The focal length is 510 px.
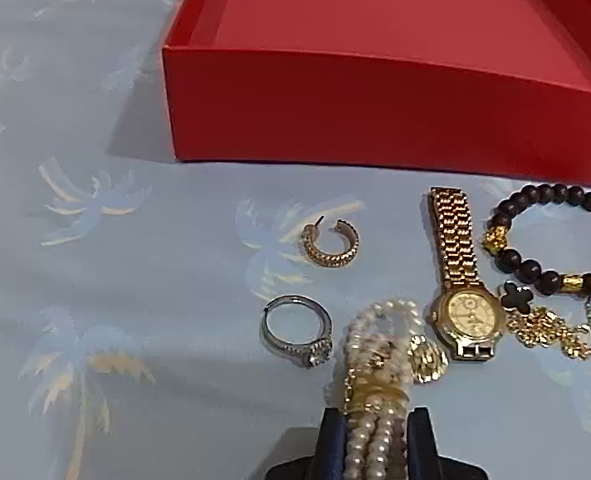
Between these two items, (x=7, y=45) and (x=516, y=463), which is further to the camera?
(x=7, y=45)

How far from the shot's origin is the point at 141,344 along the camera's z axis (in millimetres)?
144

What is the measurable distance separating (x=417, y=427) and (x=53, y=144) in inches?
7.18

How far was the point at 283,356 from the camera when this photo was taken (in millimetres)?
144

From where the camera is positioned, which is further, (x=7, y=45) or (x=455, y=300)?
(x=7, y=45)

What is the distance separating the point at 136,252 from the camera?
0.166 metres

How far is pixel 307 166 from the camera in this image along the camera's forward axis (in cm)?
19.6

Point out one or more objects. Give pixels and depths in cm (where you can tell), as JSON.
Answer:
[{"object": "gold watch", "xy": [462, 297], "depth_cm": 15.2}, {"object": "pearl bracelet", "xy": [374, 397]}]

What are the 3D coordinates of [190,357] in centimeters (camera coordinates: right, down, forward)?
(-3.1, 3.3, 14.3)

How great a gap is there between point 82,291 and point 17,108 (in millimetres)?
123

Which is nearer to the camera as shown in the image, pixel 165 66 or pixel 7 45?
pixel 165 66

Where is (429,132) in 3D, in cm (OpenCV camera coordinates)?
(4.8, -4.0, 18.1)

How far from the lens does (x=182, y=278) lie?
0.525 feet

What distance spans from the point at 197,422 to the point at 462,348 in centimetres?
7.9

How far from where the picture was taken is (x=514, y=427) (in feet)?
0.428

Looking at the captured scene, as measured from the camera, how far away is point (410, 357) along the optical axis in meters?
0.138

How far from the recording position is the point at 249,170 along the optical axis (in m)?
0.193

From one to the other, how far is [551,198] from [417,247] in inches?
2.63
